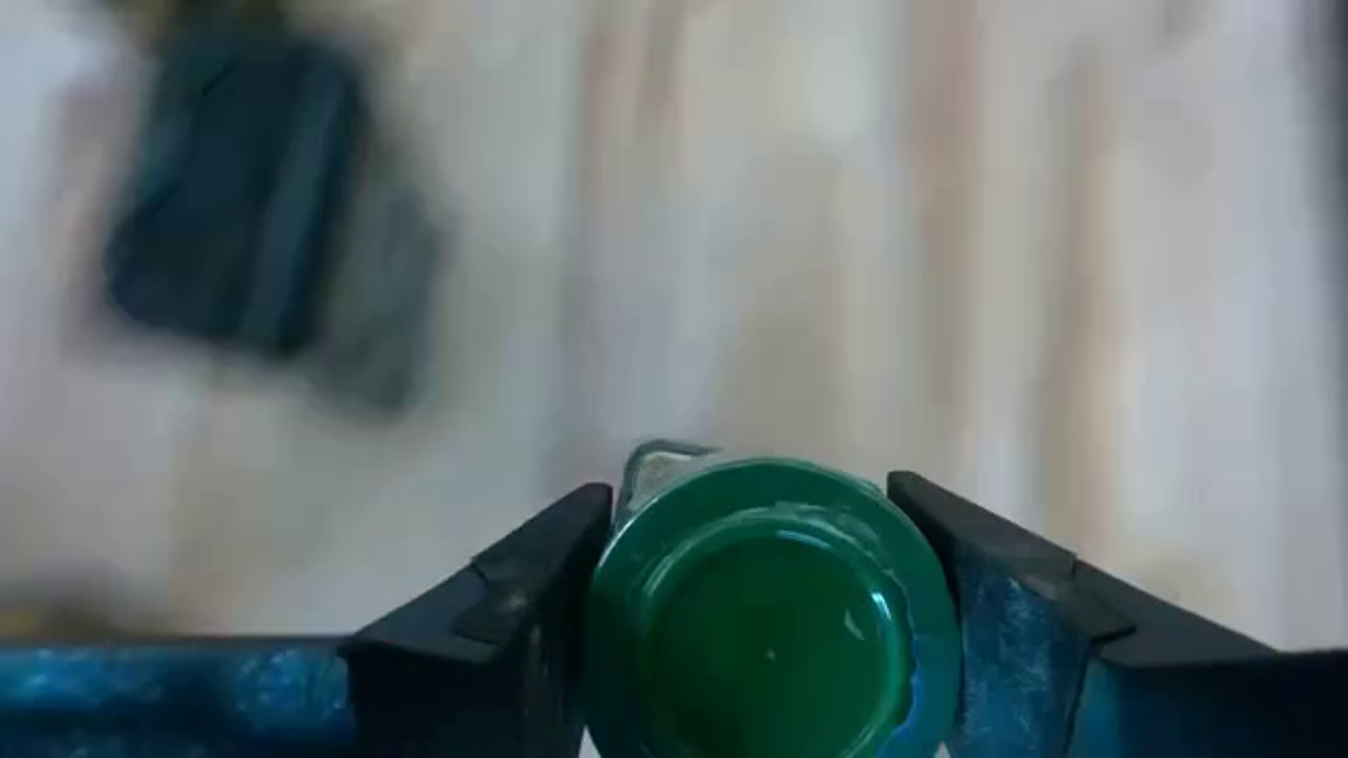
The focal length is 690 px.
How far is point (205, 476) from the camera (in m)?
0.169
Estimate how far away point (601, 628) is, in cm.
7.5
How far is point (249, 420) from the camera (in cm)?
17.2
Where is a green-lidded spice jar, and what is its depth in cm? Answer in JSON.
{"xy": [774, 632], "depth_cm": 7.5}
